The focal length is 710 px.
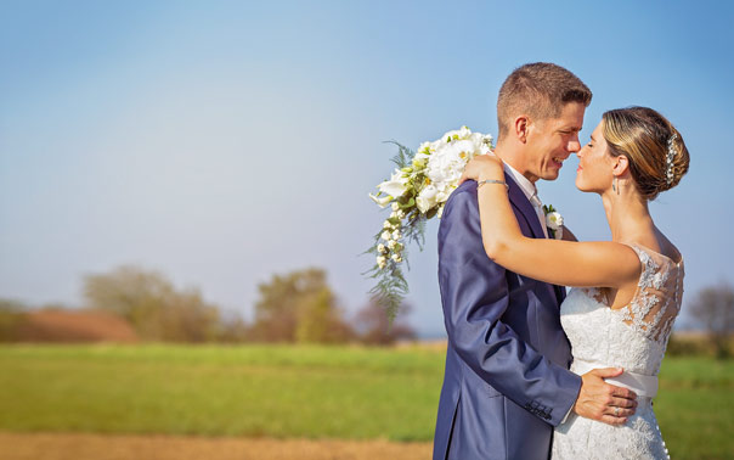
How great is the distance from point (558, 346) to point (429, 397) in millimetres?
11462

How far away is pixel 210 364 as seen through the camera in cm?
1933

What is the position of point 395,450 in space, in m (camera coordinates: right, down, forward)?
(0.40, 3.11, 10.06)

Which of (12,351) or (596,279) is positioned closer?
(596,279)

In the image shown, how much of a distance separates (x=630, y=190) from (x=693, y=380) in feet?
46.3

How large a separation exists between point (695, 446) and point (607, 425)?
8.69m

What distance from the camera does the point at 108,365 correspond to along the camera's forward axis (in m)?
20.1

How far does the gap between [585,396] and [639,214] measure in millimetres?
821

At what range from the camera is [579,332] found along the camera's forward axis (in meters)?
2.92

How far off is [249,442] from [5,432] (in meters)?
5.08

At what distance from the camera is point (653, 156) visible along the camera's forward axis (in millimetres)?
2994

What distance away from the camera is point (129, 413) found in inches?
548

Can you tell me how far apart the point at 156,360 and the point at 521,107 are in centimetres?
1906

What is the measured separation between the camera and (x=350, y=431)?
1148cm

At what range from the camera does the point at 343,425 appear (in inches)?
464

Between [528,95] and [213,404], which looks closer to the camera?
[528,95]

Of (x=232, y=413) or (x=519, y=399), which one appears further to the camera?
(x=232, y=413)

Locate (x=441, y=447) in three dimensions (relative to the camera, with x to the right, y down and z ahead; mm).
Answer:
(319, 926, 3049)

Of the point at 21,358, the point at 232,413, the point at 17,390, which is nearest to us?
the point at 232,413

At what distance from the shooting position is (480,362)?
2.76 meters

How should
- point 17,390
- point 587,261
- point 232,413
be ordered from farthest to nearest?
1. point 17,390
2. point 232,413
3. point 587,261

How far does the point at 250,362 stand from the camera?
19.2 m

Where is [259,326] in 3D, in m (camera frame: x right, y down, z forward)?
(-3.57, 3.20, 23.69)
